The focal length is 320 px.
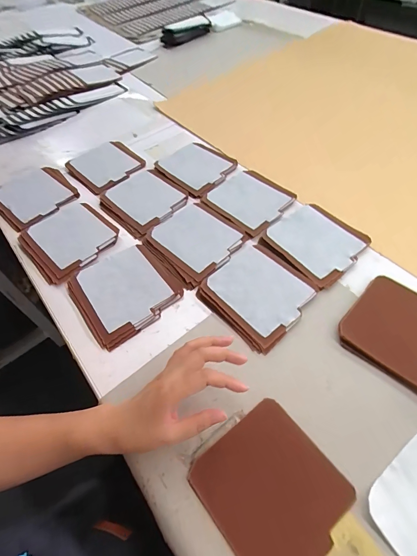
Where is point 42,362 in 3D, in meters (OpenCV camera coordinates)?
(-0.559, 0.283, 1.067)

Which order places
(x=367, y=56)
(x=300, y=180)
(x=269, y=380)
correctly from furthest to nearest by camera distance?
1. (x=300, y=180)
2. (x=367, y=56)
3. (x=269, y=380)

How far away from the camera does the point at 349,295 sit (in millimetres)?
457

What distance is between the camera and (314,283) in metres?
0.465

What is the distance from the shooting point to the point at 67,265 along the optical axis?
1.641ft

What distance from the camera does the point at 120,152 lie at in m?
0.672

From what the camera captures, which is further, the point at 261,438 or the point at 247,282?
the point at 247,282

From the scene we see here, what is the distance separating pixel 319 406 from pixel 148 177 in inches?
19.91

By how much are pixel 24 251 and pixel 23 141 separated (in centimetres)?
34.9

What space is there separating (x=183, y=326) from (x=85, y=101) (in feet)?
2.297

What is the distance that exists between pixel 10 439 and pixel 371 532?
38.4cm

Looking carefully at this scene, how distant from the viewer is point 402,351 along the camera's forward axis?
0.397m

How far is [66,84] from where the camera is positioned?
0.814 metres

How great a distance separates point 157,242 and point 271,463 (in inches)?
13.88

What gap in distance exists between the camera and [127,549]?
37.9 cm

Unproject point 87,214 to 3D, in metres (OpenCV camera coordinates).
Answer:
(-0.222, -0.118, 0.577)

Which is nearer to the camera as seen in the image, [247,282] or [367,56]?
[247,282]

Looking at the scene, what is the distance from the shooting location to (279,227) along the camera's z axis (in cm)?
53.3

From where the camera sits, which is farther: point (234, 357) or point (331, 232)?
point (331, 232)

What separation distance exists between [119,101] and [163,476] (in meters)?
0.887

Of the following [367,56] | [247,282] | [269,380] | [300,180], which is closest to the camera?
[269,380]

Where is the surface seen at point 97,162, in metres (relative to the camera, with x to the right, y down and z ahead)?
(-0.237, -0.247, 0.670)

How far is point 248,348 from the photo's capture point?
1.371ft
